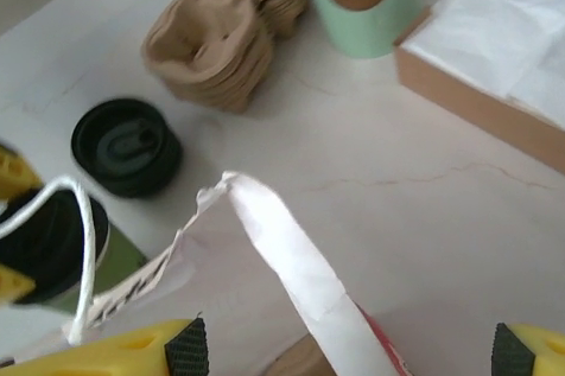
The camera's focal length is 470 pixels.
### Turned upside down, would this picture show the black lid located at 125,144 on the gripper's right?
A. no
B. yes
B

### If the image gets a direction arrow showing which way the black lid located at 125,144 must move to reach the gripper, does it point left or right?
A. left
B. right
B

### Would lifting the bag located at 175,292 straight up in the picture leave it on the right side of the image?
A. yes
B. no
B

